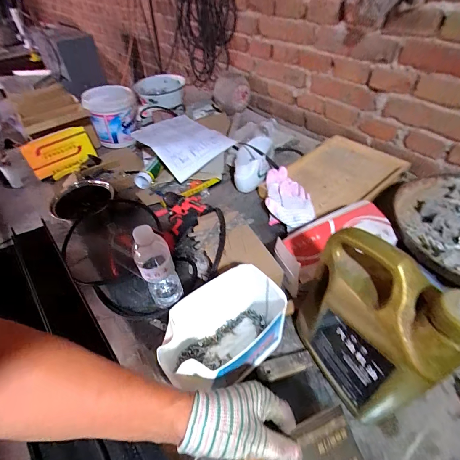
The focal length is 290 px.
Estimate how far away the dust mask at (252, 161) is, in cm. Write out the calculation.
Edge pixels: (258, 136), (246, 193)
True size ~ 17.9 cm
Apparent size = sqrt((258 - 246)**2 + (193 - 136)**2) = 58 px
Depth = focal length * true size / apparent size = 290 * 17.9 / 58 = 89.5 cm
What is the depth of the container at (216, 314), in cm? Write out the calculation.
Edge pixels: (163, 373), (282, 290)
True size ~ 24.6 cm
Apparent size = sqrt((282 - 163)**2 + (373 - 290)**2) = 145 px
Depth = focal length * true size / apparent size = 290 * 24.6 / 145 = 49.2 cm
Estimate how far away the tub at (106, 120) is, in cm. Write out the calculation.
Edge pixels: (109, 84), (109, 148)
True size ~ 23.3 cm
Apparent size = 148 - 84 = 64 px
Depth = focal length * true size / apparent size = 290 * 23.3 / 64 = 105.6 cm
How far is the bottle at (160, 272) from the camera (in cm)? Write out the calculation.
Edge pixels: (141, 225), (170, 307)
True size ~ 16.5 cm
Apparent size = sqrt((170 - 141)**2 + (307 - 225)**2) = 87 px
Depth = focal length * true size / apparent size = 290 * 16.5 / 87 = 55.0 cm
